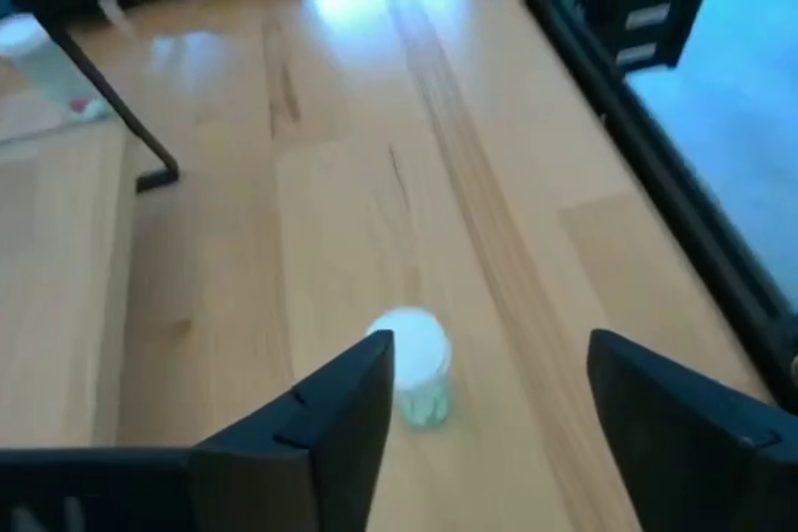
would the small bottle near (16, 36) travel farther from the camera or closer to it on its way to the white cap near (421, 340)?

Closer.

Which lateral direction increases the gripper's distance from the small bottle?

Right.

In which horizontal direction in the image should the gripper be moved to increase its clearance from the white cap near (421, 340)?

Right.

